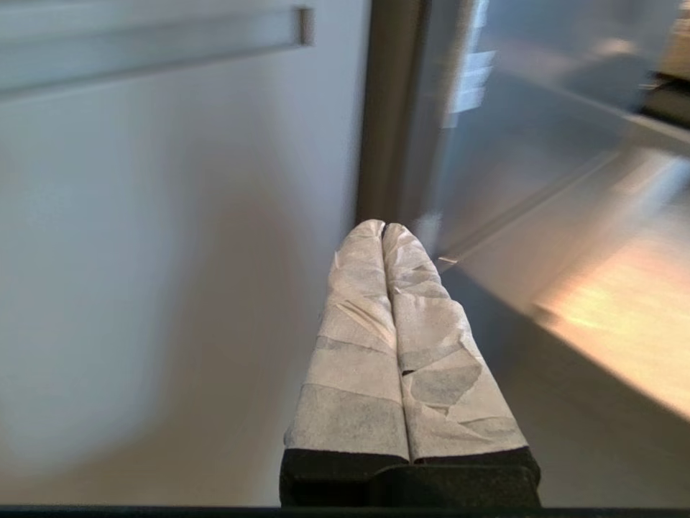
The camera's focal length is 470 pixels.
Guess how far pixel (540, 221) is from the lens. About 80.5 cm
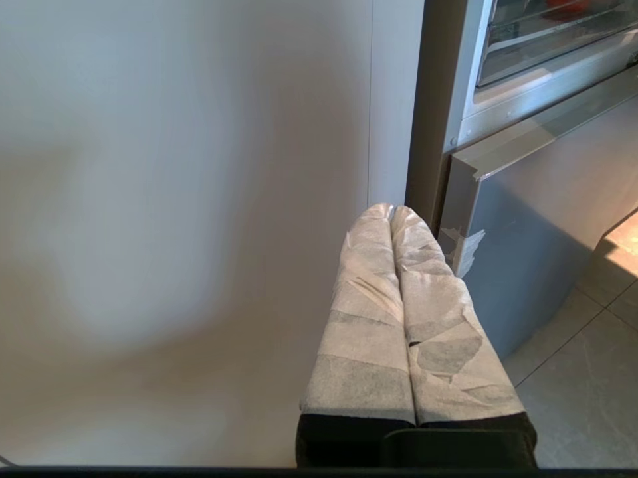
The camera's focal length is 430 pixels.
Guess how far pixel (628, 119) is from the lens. About 67.5 cm
